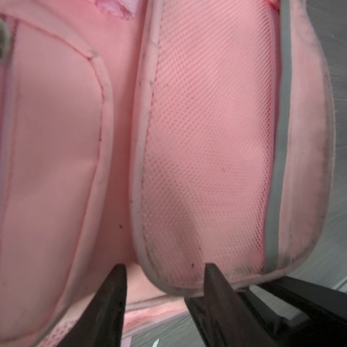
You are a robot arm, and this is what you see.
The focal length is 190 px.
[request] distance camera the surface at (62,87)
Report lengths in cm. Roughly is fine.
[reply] 7
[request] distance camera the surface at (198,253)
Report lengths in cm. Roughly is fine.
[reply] 11
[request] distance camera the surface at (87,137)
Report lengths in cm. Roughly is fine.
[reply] 8
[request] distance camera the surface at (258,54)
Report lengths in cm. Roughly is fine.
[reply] 13
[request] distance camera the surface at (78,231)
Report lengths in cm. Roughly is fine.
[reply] 8
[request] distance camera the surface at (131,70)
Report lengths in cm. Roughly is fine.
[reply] 9
